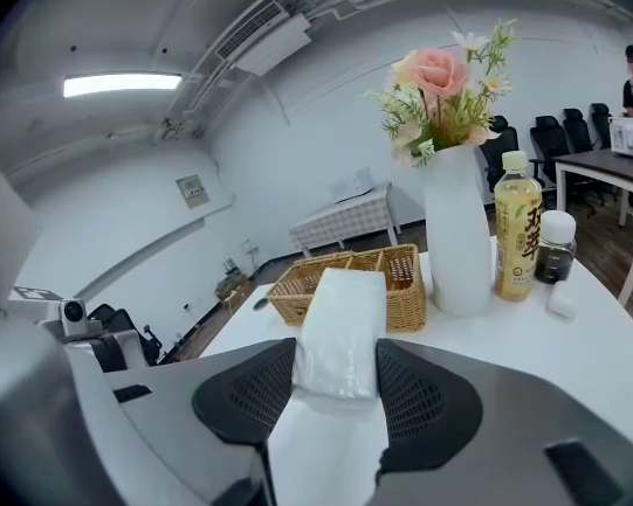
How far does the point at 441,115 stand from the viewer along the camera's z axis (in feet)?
0.37

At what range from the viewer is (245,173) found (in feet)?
9.19

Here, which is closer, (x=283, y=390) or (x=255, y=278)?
(x=283, y=390)

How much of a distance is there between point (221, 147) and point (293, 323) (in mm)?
3526

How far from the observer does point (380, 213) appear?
4.321 feet

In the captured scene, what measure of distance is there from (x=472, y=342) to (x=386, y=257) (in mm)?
205

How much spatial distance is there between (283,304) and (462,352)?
31.8 centimetres

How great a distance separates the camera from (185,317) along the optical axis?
2.23 metres

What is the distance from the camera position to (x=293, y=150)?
231.5 cm

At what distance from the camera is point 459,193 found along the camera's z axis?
0.467 feet

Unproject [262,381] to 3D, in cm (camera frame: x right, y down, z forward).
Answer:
(-2.7, 6.2, 7.4)

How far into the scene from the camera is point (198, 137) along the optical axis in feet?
8.66

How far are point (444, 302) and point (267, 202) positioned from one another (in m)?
3.02

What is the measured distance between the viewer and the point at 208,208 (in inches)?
109.49

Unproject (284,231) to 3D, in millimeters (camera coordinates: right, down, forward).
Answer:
(-554, -366, 3062)

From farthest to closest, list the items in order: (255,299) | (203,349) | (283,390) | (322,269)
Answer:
1. (203,349)
2. (255,299)
3. (322,269)
4. (283,390)

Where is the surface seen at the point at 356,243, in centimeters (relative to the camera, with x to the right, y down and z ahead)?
(60.4, -14.3, 262.7)

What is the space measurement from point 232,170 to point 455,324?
354.7 centimetres

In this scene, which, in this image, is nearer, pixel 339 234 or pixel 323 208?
pixel 339 234

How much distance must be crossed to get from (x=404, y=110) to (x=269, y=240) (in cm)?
330.7

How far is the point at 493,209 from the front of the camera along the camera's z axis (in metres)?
1.56

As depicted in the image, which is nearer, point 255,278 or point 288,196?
point 288,196

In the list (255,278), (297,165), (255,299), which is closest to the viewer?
(255,299)
